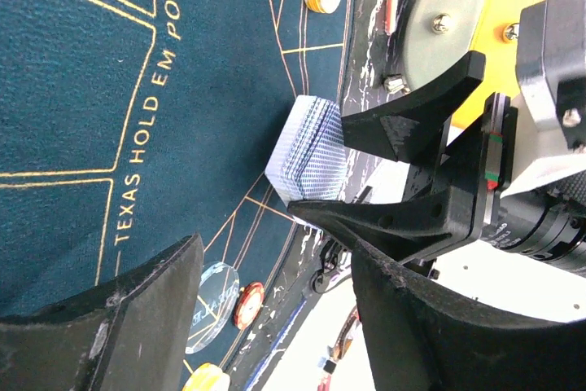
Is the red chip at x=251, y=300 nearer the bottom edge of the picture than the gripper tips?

Yes.

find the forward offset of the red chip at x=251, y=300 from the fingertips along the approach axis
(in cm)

4.4 centimetres.

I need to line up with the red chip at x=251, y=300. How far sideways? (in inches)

Left: 0.9 inches.

